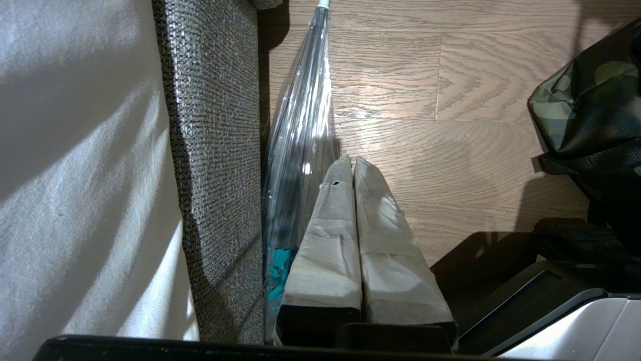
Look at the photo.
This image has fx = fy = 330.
Question: Is the surface at <608, 177> located more distant from the camera compared to the sofa near <210, 150>? Reply YES or NO.
Answer: YES

Question: What's the distance to the surface at <529, 197> from the camera position? A rough figure will do.
Answer: Approximately 52 cm

Question: How far off is the surface at <201, 196> from whoever took this picture? A rough figure will do.
Answer: Approximately 24 cm

Question: what's the real distance the sofa near <210, 150> to the surface at <581, 86>
A rough figure will do.
Answer: Approximately 50 cm

Question: How far apart are the surface at <529, 197> and the surface at <201, 196> in real space, point to point? A rough figure will do.
Answer: Approximately 52 cm

Question: Checking: how far is the surface at <481, 59> from my camera right now? A rough figure will do.
Answer: Approximately 49 cm

